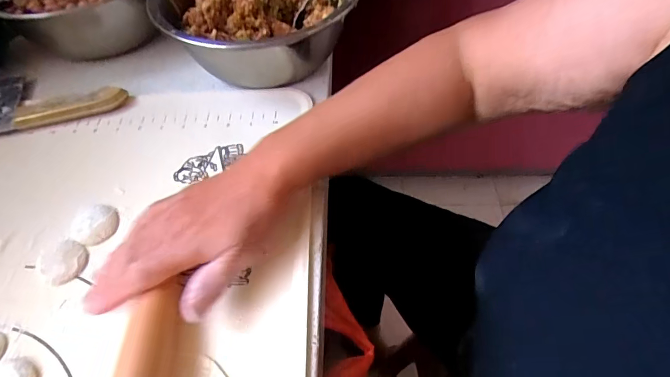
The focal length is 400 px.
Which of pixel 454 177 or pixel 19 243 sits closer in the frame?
pixel 19 243

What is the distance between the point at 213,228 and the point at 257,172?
0.05 metres

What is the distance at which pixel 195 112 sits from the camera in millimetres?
415

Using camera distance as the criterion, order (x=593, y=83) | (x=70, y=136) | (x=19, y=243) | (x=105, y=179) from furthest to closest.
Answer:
(x=70, y=136), (x=105, y=179), (x=19, y=243), (x=593, y=83)

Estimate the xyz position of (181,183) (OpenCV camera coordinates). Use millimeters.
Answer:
(-143, -5, 367)

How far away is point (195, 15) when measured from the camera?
0.41 metres

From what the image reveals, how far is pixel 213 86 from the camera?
17.73 inches

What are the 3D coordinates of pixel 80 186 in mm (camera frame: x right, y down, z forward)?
(-239, -2, 368)

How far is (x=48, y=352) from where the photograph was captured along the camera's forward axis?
0.28 meters

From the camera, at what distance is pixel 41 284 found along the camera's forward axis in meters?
0.31

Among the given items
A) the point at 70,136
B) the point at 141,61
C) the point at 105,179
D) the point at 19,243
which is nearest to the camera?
the point at 19,243

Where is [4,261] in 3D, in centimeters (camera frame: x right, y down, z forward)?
(-27.2, 6.0, 32.2)

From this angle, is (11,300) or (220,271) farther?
(11,300)

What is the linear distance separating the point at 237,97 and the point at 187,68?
0.289ft

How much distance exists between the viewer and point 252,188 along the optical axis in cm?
28.2

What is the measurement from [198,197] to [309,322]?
123mm

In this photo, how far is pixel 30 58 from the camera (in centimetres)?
49.3

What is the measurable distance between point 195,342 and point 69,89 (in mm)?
366

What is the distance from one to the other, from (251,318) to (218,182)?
4.06 inches

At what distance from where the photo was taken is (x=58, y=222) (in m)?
0.34

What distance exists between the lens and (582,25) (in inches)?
9.08

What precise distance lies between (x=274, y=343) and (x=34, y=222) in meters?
0.24

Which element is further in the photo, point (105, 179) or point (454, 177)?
point (454, 177)
